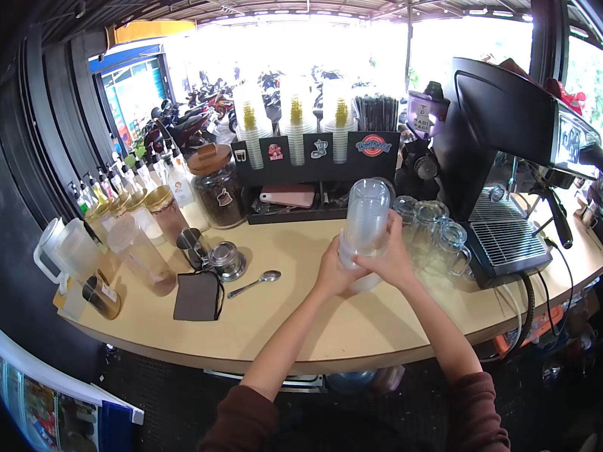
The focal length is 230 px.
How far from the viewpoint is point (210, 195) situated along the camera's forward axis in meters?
0.567

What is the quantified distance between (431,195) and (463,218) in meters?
0.107

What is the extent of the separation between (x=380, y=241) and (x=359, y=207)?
8.0 centimetres

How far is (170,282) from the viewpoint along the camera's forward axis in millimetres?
516

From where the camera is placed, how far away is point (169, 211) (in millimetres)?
569

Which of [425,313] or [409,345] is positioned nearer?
[425,313]

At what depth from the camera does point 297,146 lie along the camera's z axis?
550mm

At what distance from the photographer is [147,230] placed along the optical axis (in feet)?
2.108

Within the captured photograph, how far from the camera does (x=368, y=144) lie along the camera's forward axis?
50.9 cm

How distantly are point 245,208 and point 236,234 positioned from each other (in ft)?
0.246

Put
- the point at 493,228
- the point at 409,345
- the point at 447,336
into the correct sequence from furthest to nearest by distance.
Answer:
the point at 493,228 > the point at 409,345 > the point at 447,336

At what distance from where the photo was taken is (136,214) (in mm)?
538

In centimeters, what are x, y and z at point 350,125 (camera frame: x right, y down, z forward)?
(11.4, -24.4, 51.2)

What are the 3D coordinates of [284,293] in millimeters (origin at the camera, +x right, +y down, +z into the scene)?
(-38, 147, 493)

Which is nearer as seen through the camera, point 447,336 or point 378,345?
point 447,336

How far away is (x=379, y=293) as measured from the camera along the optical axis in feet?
1.514

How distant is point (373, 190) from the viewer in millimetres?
344

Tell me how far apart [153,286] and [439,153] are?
809 mm

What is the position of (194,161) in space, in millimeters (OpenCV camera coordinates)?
(-277, -167, 539)

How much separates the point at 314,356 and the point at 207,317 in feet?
0.809

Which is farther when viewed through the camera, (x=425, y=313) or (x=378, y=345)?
(x=378, y=345)

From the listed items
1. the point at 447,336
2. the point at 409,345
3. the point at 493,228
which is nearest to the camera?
the point at 447,336

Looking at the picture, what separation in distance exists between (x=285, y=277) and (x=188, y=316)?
250 millimetres
